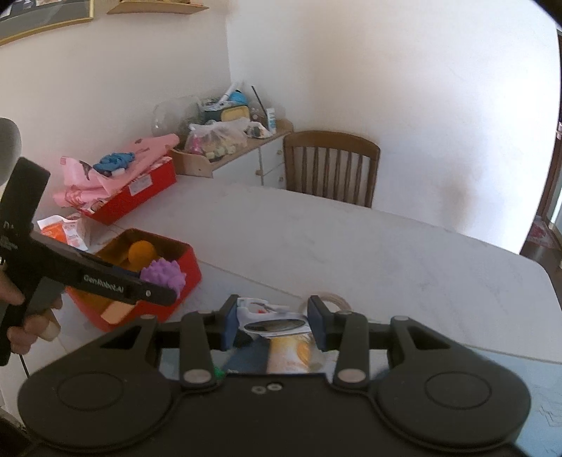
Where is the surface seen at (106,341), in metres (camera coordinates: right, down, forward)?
(-0.054, 0.033, 0.066)

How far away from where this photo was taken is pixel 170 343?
0.084m

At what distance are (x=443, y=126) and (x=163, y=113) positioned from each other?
1.111 m

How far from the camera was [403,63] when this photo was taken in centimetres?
78.1

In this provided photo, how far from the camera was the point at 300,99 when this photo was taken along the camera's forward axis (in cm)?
109.8

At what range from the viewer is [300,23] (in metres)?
0.861

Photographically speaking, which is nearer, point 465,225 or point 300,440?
point 300,440

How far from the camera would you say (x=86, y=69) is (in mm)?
549

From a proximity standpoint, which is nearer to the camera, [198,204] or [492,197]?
[198,204]

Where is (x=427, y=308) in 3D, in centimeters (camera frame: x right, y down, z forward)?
(22.5, 10.2, 32.9)

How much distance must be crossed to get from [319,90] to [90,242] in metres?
1.070

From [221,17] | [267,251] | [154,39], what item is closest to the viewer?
[267,251]

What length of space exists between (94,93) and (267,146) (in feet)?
2.364

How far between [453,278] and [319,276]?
0.238m

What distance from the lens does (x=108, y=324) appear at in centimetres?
26.8

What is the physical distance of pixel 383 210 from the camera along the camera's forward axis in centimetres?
120.2

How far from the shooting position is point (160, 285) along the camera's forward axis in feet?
0.725

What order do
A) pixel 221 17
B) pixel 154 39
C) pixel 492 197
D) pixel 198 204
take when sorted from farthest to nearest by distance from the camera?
1. pixel 221 17
2. pixel 492 197
3. pixel 154 39
4. pixel 198 204

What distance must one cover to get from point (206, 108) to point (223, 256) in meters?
0.788

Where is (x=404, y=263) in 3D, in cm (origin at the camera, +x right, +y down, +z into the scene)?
(22.4, 4.0, 41.4)

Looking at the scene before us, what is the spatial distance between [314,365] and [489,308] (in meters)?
0.301

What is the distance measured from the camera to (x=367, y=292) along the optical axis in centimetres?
37.0
